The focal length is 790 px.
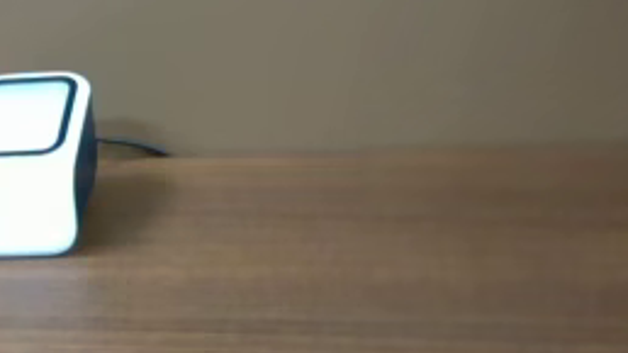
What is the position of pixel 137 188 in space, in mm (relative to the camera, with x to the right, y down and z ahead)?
(-133, 9, 582)

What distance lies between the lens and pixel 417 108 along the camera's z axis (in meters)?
0.622

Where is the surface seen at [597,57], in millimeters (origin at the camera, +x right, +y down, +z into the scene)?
(203, -87, 609)

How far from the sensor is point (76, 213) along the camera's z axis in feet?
1.601

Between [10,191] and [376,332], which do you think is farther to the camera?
[10,191]

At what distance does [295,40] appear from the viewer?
595 mm

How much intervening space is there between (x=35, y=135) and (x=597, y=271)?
352 millimetres

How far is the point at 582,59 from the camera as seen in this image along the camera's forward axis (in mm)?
609

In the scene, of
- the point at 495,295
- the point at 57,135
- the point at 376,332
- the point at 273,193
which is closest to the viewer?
the point at 376,332

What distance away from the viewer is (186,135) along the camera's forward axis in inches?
24.62

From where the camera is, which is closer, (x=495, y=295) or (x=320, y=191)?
(x=495, y=295)

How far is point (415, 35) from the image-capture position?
23.48 inches

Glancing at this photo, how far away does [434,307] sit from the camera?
1.457 ft

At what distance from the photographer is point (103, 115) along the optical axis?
61.6 cm

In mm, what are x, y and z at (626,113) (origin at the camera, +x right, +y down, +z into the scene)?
(230, -47, 629)

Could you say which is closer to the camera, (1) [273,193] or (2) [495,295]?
(2) [495,295]

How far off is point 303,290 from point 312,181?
0.140m

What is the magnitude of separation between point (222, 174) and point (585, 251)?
0.256 m

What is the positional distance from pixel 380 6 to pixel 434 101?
8.6 centimetres

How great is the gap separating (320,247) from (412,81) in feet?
0.569

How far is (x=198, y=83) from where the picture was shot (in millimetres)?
607

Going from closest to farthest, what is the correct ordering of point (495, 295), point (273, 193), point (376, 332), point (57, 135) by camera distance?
point (376, 332)
point (495, 295)
point (57, 135)
point (273, 193)

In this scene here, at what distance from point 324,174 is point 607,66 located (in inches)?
8.64
